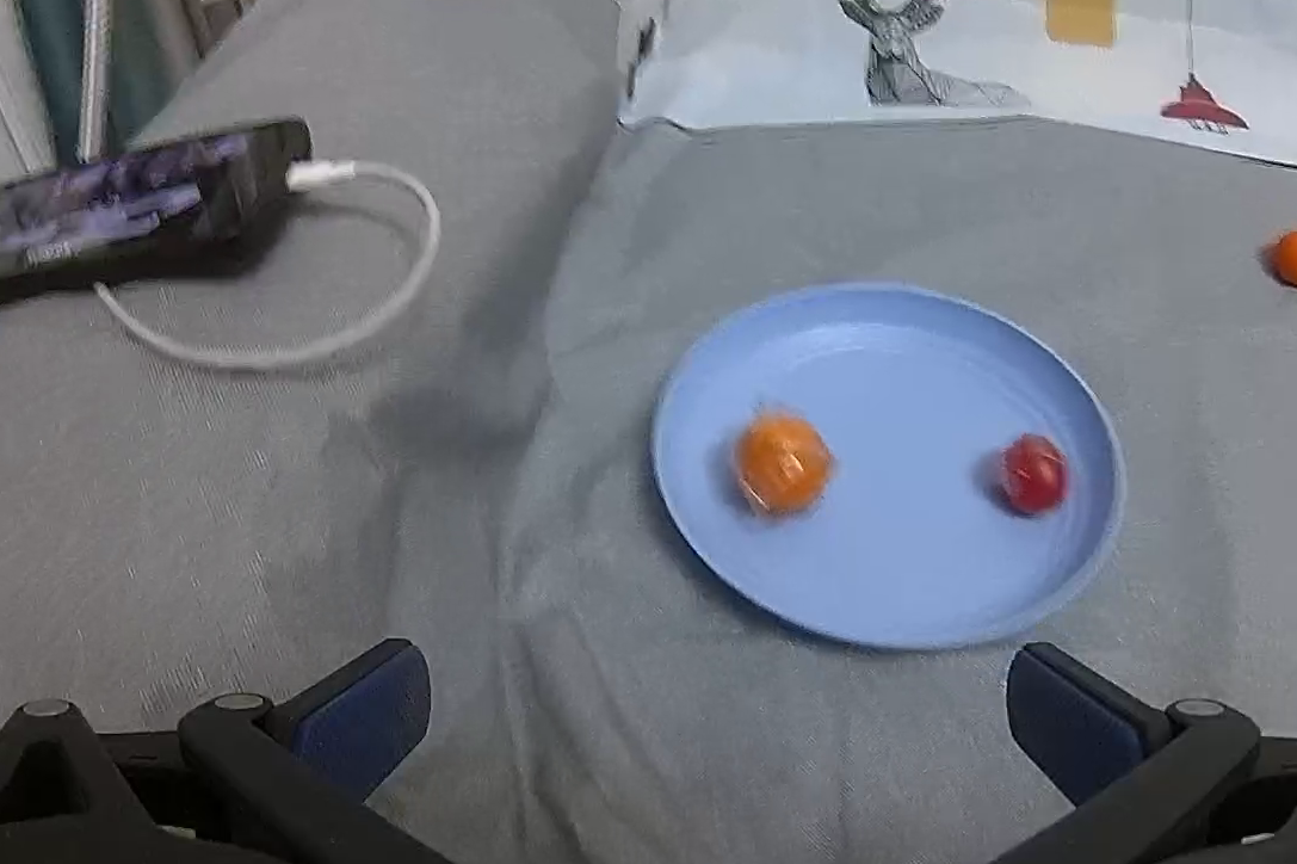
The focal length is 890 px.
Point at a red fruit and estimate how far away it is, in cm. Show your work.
Position in the image: (1031, 464)
Edges: (1034, 433), (1034, 514)
Span in the image = 514 - 433 = 81 px
Actual span ≈ 3.4 cm
Distance = focal length * actual span / span in the image = 890 * 3.4 / 81 = 37.4 cm
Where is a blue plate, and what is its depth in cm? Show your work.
Position in the image: (912, 556)
Edges: (658, 409), (1120, 525)
Span in the image = sqrt((1120 - 658)^2 + (525 - 409)^2) = 476 px
Actual span ≈ 20.0 cm
Distance = focal length * actual span / span in the image = 890 * 20.0 / 476 = 37.4 cm
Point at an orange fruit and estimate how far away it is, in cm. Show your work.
Position in the image: (785, 464)
Edges: (745, 429), (816, 499)
Span in the image = sqrt((816 - 745)^2 + (499 - 429)^2) = 100 px
Actual span ≈ 4.0 cm
Distance = focal length * actual span / span in the image = 890 * 4.0 / 100 = 35.6 cm
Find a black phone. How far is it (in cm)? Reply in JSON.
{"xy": [183, 207], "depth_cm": 23.7}
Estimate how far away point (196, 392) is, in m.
0.211
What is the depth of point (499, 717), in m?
0.270
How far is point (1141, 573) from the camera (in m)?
0.342
